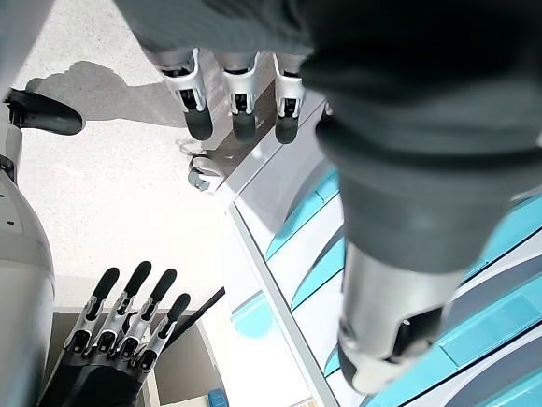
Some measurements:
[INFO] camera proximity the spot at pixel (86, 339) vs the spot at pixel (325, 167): The spot at pixel (86, 339).
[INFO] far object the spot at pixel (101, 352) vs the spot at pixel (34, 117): The spot at pixel (34, 117).
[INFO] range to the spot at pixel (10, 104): 20.4 inches.
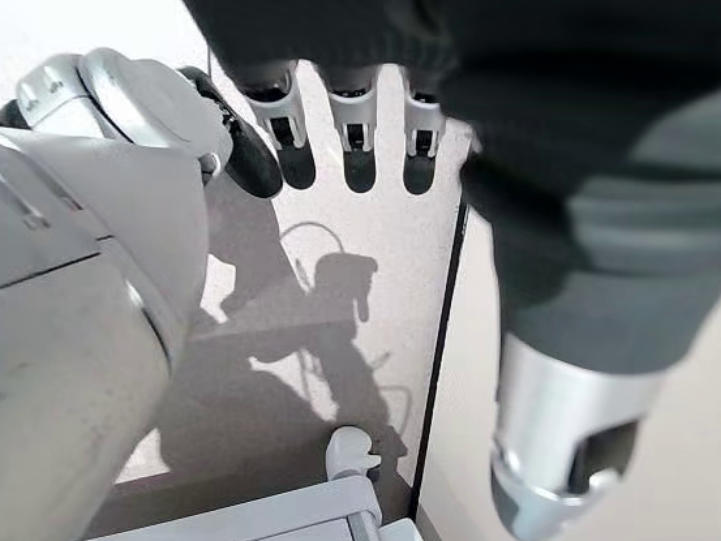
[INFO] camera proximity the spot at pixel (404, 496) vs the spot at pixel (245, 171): The spot at pixel (245, 171).
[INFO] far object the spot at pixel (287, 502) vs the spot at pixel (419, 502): The spot at pixel (419, 502).
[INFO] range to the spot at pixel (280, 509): 24.4 inches.
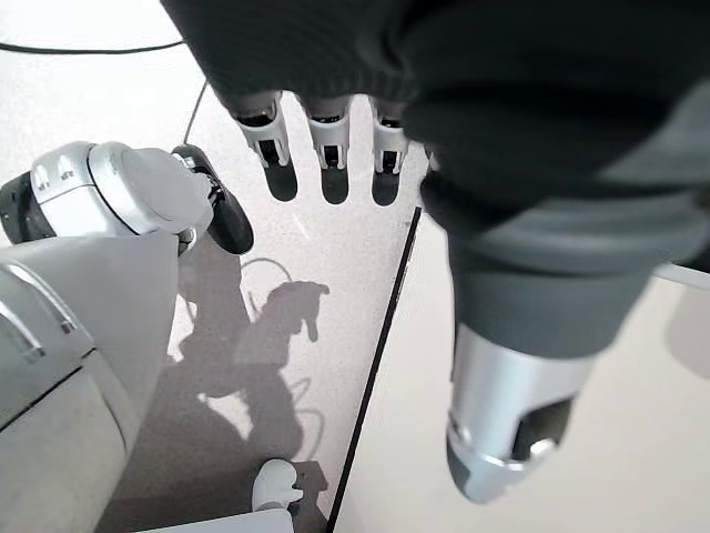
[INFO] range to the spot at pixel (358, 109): 24.5 inches.
